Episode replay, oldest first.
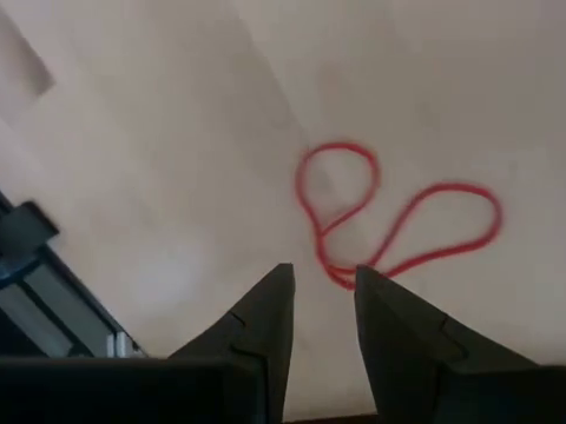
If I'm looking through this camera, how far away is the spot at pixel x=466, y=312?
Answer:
6.8 in
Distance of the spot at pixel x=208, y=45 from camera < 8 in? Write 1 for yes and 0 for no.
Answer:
1
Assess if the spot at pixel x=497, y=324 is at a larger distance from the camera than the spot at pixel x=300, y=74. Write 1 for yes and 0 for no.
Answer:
1
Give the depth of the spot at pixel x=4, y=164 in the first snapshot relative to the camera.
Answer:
8.6 in
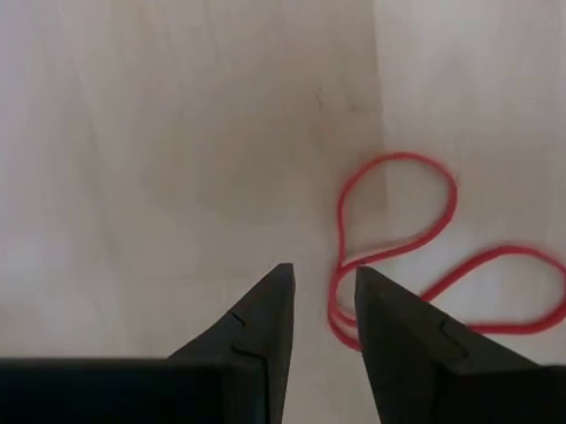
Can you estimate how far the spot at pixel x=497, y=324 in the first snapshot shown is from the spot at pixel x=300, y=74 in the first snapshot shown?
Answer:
5.5 in
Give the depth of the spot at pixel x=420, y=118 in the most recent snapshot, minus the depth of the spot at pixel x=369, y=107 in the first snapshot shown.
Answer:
-1.3 in
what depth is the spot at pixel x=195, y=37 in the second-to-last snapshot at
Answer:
6.0 in
